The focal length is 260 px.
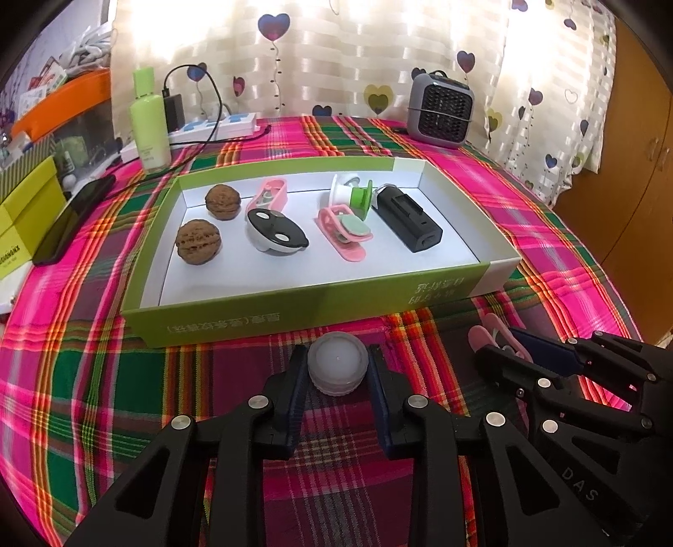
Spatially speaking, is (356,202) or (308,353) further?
(356,202)

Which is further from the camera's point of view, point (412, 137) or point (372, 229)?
point (412, 137)

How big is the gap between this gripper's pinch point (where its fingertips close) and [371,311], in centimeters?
3.0

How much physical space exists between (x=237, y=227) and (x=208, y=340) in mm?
99

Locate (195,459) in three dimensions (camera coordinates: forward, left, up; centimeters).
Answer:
(5.6, 4.2, -5.2)

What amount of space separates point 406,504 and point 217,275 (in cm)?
16.9

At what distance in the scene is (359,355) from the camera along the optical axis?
0.372ft

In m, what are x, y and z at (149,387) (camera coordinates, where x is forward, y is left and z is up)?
(0.106, 0.101, -0.055)

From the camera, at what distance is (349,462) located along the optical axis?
9.7cm

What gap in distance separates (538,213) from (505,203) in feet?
0.228

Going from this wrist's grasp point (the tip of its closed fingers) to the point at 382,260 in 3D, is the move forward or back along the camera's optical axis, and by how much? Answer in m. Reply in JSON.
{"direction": "forward", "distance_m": 0.047}

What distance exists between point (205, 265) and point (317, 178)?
0.125m

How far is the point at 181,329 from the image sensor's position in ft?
0.365

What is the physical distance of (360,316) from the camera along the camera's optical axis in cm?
14.1

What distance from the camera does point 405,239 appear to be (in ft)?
0.616

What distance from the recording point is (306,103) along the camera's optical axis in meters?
0.438

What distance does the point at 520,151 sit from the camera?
0.629 metres

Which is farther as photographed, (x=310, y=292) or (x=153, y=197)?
(x=153, y=197)

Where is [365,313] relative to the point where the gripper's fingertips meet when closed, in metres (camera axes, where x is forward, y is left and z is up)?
(0.009, -0.016, 0.020)

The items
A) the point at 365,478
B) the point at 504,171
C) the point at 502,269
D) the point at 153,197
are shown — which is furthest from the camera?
the point at 504,171

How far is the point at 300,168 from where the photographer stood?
0.209m

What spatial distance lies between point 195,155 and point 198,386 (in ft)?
1.062

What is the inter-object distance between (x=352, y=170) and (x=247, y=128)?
0.787 feet

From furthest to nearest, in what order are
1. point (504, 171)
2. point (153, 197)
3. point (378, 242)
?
point (504, 171), point (153, 197), point (378, 242)

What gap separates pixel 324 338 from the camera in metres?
0.116

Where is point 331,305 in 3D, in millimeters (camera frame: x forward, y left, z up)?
(125, 2, -9)

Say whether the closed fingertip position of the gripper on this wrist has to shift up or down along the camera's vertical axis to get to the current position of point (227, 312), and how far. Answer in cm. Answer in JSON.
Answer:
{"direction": "up", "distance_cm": 2.3}
